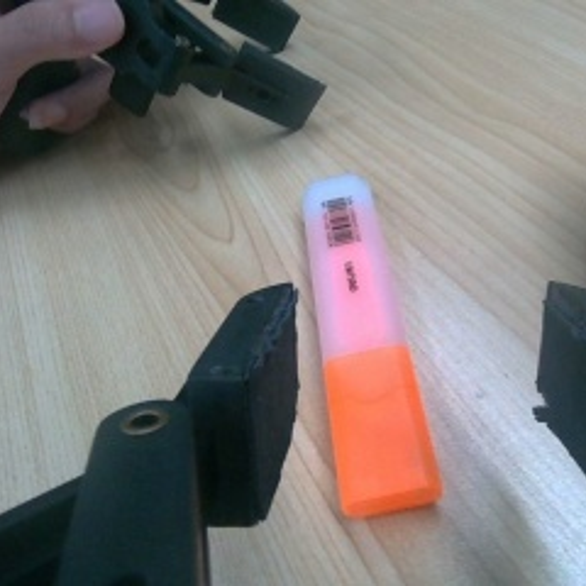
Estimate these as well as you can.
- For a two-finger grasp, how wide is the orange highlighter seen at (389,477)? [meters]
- 0.02 m
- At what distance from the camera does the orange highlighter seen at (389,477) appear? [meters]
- 0.13 m
